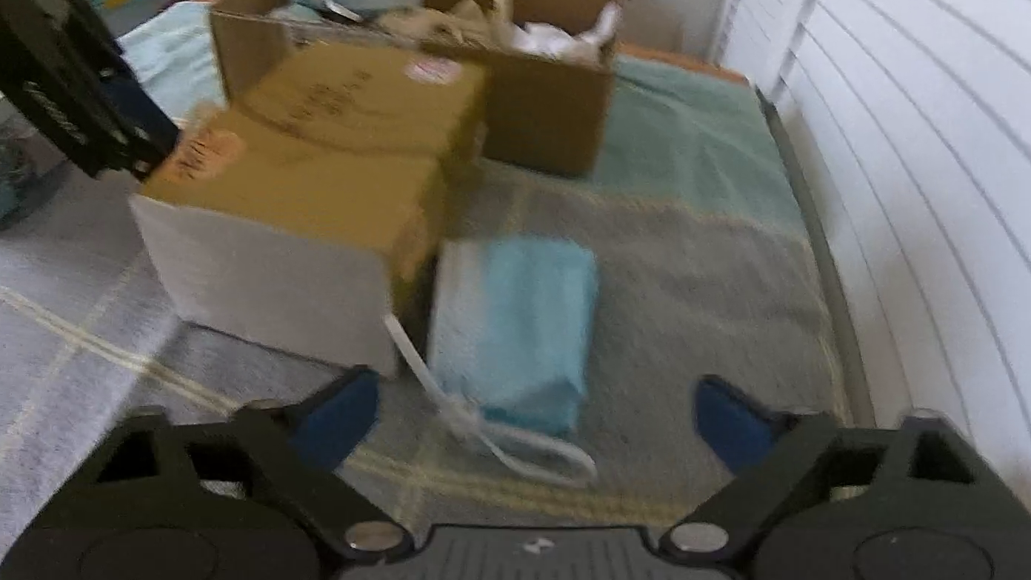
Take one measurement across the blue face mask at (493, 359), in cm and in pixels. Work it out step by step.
True size ≈ 5.2 cm
Edges: (406, 359), (585, 361)
Size in pixels = √((585 - 406)² + (361 - 359)²) = 179 px
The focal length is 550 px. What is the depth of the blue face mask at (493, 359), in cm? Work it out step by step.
Depth = focal length × true size / size in pixels = 550 × 5.2 / 179 = 16.0 cm
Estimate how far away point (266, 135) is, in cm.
17.2
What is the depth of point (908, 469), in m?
0.063
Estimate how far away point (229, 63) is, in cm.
26.5
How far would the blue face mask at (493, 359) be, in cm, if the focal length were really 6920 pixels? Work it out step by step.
Depth = focal length × true size / size in pixels = 6920 × 5.2 / 179 = 201.0 cm
